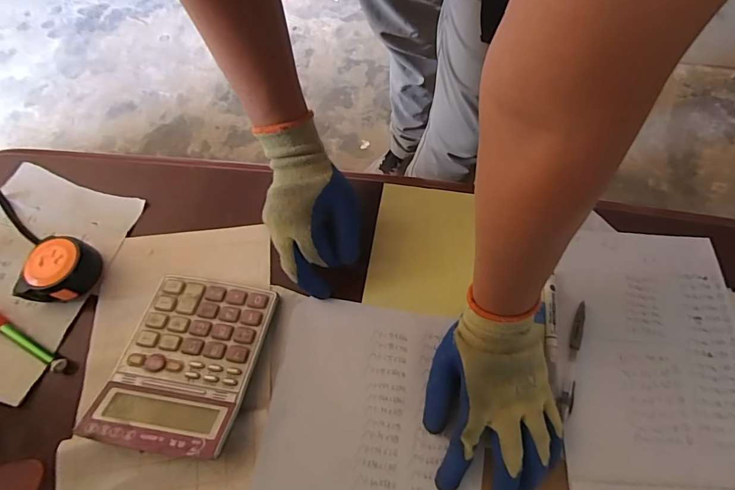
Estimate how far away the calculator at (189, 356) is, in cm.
42.2
